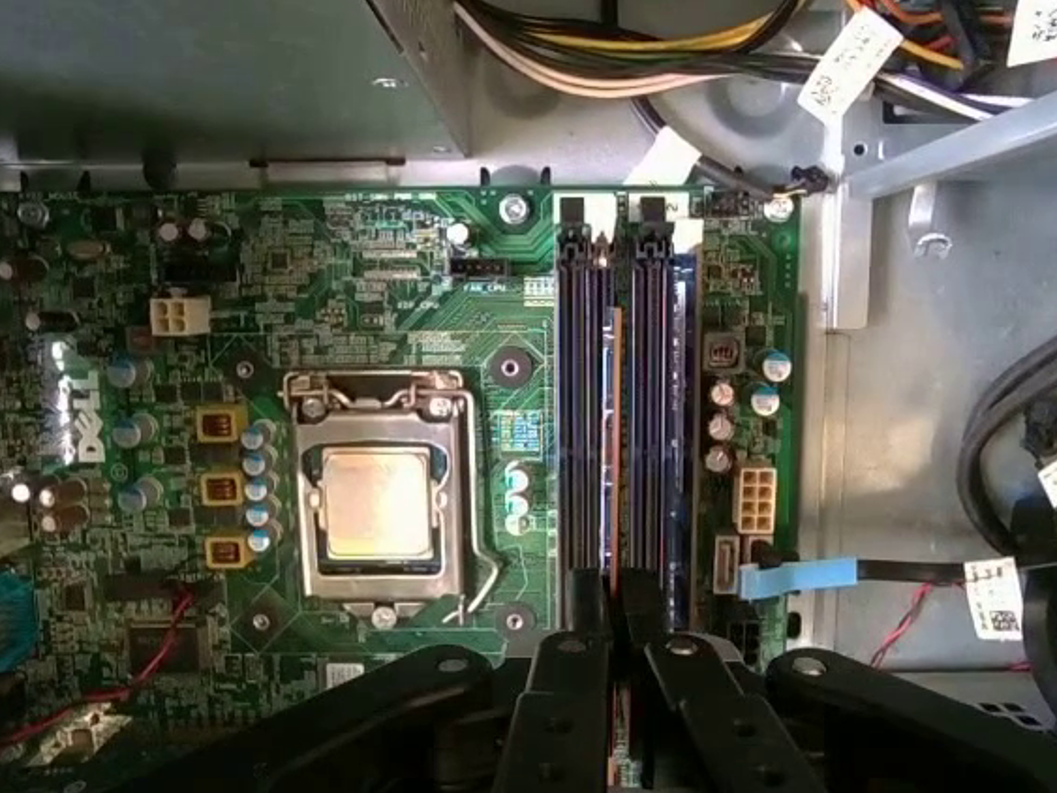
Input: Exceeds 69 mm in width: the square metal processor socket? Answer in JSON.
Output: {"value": false}
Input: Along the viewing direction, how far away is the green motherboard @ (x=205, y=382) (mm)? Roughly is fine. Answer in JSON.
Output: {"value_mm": 209}
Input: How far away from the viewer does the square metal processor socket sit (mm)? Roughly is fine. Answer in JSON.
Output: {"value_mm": 209}
